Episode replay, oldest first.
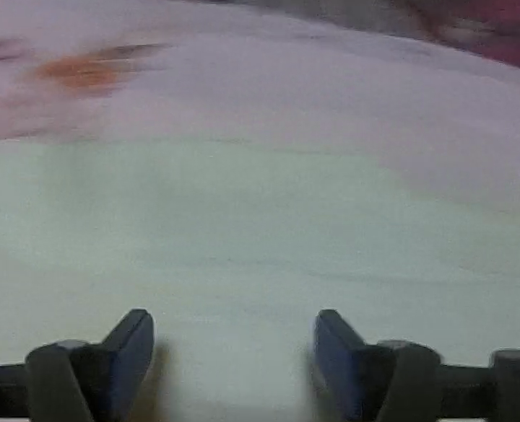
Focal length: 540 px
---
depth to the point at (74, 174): 25.9cm.
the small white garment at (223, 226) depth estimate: 25.4cm.
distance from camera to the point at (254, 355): 20.7cm.
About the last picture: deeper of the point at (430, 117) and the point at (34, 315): The point at (430, 117).
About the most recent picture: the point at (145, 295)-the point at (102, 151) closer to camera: The point at (145, 295).
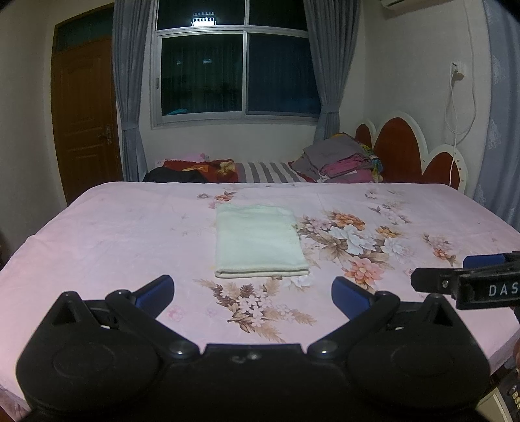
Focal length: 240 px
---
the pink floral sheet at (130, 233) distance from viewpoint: 57.5cm.
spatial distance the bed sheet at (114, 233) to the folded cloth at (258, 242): 38.4cm.
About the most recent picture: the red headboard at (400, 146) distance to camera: 161.1cm.
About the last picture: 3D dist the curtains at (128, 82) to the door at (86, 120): 65.4cm.
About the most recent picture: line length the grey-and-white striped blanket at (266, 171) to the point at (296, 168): 29.0cm.
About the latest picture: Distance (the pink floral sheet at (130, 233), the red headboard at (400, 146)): 191.4cm.
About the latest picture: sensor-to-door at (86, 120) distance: 188.4cm.
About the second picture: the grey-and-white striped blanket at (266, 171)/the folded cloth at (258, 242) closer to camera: The folded cloth.
